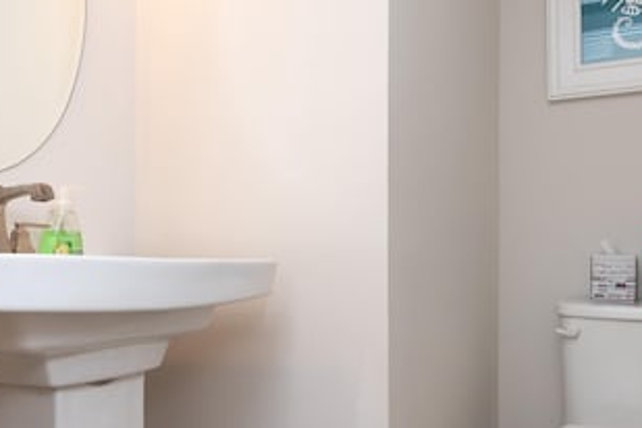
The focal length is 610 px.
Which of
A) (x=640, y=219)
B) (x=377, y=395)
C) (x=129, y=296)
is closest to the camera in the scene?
(x=129, y=296)

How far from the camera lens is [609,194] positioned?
173cm

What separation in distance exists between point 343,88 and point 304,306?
1.47 feet

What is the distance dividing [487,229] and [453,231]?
30 centimetres

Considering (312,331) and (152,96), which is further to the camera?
(152,96)

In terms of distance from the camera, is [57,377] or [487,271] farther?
[487,271]

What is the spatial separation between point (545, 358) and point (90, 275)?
1420 mm

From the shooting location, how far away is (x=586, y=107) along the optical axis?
1.80 meters

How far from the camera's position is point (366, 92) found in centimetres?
123

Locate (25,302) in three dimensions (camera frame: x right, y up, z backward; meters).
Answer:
(-0.34, -0.11, -0.73)

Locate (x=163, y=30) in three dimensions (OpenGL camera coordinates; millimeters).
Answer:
(-372, 429, -1566)

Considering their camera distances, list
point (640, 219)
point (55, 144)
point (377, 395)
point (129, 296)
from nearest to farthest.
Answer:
point (129, 296), point (377, 395), point (55, 144), point (640, 219)

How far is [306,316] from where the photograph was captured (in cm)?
126

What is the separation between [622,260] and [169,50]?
1304mm

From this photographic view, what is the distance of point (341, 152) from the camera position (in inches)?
49.2

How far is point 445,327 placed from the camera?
4.72 ft

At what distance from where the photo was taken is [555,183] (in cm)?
182

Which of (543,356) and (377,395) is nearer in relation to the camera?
(377,395)

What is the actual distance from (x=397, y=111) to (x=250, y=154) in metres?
0.34

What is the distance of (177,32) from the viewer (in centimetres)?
154

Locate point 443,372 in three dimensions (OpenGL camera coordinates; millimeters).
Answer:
(297, -385, -1411)

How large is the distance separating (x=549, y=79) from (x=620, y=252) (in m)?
0.56

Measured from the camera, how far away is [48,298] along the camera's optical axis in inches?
29.1
